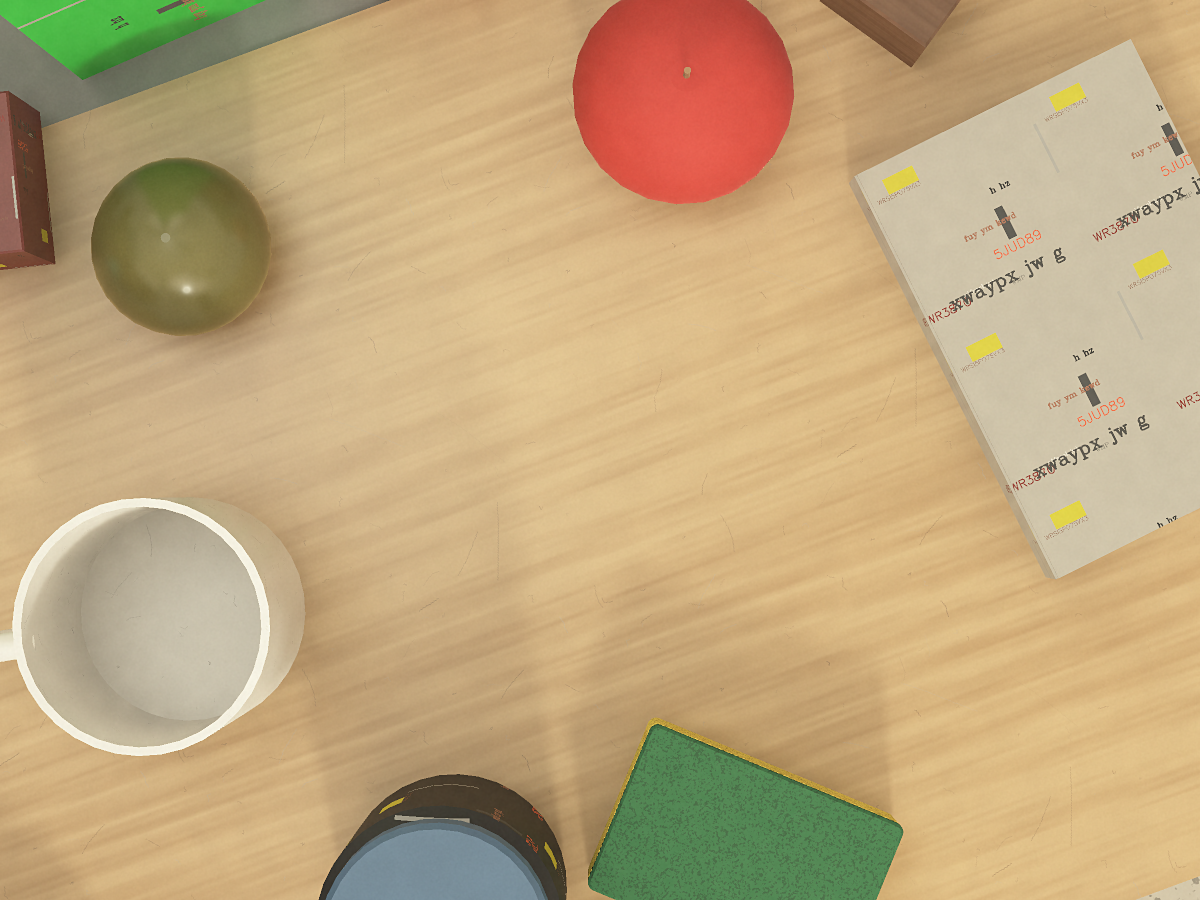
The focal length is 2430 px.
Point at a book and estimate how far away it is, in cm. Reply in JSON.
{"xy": [1061, 299], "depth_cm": 92.1}
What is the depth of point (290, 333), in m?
0.94
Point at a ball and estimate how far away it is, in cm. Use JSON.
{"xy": [181, 246], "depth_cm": 87.7}
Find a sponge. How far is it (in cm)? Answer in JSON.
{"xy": [734, 829], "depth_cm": 90.7}
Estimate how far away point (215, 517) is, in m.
0.85
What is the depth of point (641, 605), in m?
0.94
